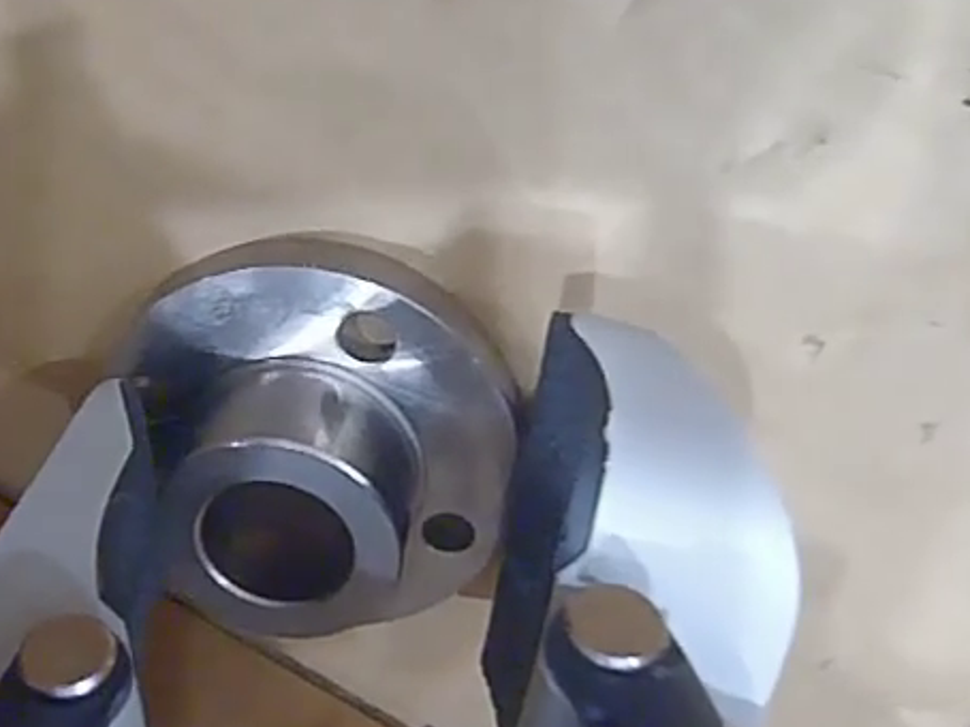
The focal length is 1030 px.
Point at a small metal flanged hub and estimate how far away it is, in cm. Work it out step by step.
Position in the image: (336, 426)
Edge pixels: (278, 241), (378, 619)
Size in the image = √((378 − 278)² + (619 − 241)²) = 391 px
Physical size ≈ 4.6 cm
Depth = focal length × physical size ÷ size in the image = 1030 × 4.6 ÷ 391 = 12.1 cm
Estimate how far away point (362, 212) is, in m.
0.117
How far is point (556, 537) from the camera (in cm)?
10.5
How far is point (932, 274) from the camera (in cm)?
11.1
